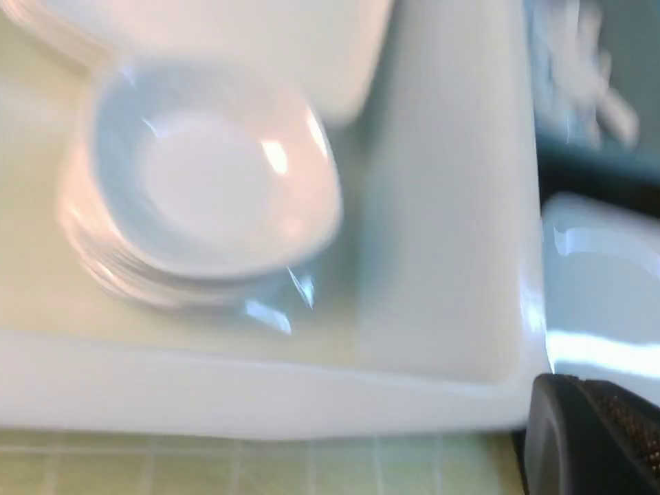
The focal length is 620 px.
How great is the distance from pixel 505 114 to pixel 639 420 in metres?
0.29

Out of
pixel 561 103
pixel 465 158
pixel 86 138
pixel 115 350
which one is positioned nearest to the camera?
pixel 115 350

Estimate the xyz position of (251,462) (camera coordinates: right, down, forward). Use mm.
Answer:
(-45, 124, 357)

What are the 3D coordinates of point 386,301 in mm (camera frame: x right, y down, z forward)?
(36, 35, 400)

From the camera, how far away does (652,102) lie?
595 millimetres

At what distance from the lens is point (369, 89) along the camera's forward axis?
474mm

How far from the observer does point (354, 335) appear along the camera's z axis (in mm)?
421

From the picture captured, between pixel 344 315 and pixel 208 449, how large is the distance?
12.8 cm

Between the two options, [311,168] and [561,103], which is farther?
[561,103]

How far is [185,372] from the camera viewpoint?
0.746 ft

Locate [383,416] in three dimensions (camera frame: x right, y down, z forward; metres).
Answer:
(0.022, 0.070, 0.256)

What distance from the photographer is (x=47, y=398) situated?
0.20 meters

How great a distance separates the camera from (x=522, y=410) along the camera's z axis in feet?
0.93

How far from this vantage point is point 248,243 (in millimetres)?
325

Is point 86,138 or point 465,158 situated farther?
point 465,158

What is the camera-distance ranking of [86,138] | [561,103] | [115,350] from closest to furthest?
1. [115,350]
2. [86,138]
3. [561,103]

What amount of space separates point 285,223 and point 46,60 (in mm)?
205

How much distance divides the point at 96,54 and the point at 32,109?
2.33 inches

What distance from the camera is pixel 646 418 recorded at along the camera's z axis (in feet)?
0.32

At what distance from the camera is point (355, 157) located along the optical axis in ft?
1.56

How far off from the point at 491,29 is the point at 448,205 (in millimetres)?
129

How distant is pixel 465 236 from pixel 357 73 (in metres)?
0.18

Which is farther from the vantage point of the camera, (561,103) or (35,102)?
(561,103)
